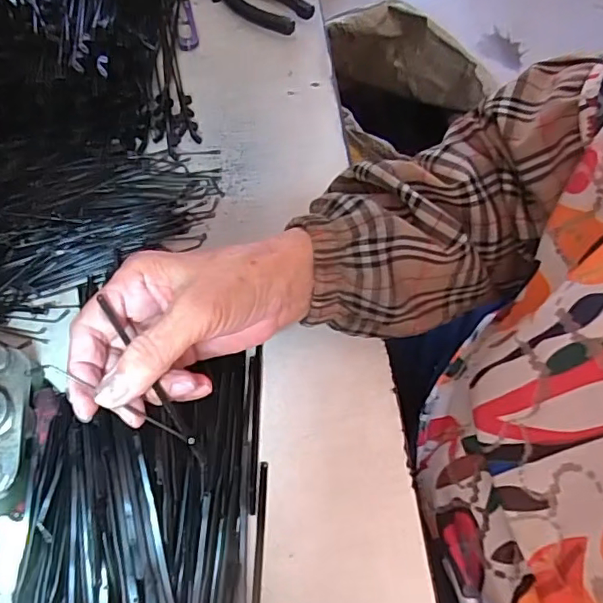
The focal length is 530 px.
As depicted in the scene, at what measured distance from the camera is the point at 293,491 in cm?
31.5

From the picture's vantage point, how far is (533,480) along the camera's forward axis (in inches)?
12.10

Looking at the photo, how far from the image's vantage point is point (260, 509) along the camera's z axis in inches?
12.14

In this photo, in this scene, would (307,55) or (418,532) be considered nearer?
(418,532)

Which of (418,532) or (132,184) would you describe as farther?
(132,184)

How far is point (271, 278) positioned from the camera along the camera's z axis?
28.6 cm

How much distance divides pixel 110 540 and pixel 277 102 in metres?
0.345

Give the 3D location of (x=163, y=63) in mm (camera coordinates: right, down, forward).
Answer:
(-124, -214, 447)

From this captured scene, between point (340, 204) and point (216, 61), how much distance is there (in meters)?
0.239

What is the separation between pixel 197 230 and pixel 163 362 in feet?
0.498

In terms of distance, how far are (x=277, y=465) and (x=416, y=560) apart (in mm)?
87

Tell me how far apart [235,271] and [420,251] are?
0.108 m

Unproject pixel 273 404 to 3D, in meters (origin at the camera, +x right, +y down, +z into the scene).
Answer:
(-0.019, 0.062, 0.334)

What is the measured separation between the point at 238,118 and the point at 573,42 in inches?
66.70

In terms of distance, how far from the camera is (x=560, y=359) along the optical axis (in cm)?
28.5

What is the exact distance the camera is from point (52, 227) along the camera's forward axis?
14.25 inches

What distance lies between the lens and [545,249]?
0.321 metres

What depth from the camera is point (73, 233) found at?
364 millimetres

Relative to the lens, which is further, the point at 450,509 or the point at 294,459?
the point at 450,509

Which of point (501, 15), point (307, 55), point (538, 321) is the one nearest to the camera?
point (538, 321)

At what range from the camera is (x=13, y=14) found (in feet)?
1.196

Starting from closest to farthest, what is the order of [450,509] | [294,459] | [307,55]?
1. [294,459]
2. [450,509]
3. [307,55]

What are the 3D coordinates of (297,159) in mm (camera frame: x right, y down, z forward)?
(-4, -115, 417)
